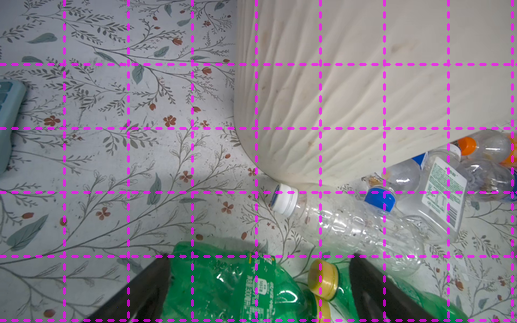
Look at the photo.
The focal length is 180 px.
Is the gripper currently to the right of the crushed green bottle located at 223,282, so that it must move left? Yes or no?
yes

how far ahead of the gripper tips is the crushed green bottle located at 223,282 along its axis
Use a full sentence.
The forward distance from the fingertips along the tool axis to the crushed green bottle located at 223,282 is 3.7 cm.

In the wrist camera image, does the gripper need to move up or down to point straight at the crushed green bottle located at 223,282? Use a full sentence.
Going by the hand-eye camera, the hand must shift toward the crushed green bottle located at 223,282 down.

